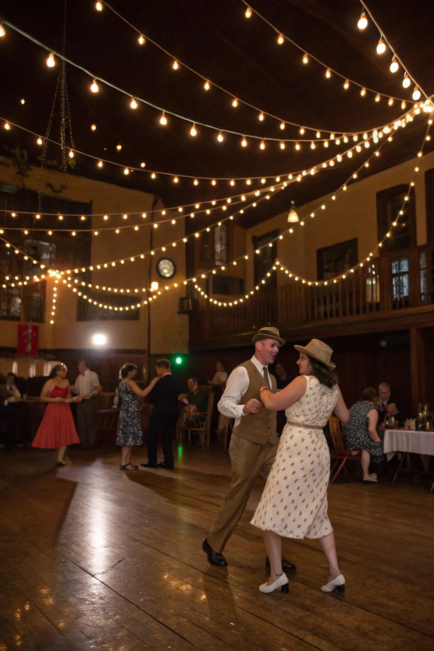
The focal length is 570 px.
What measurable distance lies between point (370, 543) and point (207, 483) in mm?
2960

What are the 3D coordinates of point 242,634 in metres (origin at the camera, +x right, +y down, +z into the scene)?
(0.12, 1.48, 2.72)

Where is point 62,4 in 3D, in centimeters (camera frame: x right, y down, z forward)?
(-248, -515, 908)

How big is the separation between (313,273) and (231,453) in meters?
9.61

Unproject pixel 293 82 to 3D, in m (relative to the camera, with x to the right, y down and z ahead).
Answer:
(1.30, -4.16, 9.70)

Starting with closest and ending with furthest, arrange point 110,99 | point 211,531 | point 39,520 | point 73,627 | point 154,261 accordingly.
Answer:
point 73,627 < point 211,531 < point 39,520 < point 110,99 < point 154,261

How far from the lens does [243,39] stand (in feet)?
30.0

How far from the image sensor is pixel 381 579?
3.58m

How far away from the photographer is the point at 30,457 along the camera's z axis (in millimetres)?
9750

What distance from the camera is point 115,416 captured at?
41.0ft

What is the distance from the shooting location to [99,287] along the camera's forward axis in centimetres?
1329

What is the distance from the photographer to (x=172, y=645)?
2.60 m

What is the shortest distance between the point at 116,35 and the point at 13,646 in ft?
31.8

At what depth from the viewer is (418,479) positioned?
753 cm

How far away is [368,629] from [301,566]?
3.53 ft

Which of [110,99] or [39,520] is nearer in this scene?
[39,520]

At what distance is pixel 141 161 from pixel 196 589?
11.2 metres

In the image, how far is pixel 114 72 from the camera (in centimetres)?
1053

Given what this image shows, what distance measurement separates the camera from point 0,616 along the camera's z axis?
2.96 metres

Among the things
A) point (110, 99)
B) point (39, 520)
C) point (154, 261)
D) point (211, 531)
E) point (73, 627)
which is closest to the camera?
point (73, 627)

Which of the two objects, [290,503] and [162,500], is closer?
[290,503]

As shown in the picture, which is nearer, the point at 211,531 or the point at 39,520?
the point at 211,531

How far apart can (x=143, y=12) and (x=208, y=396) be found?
7337 mm
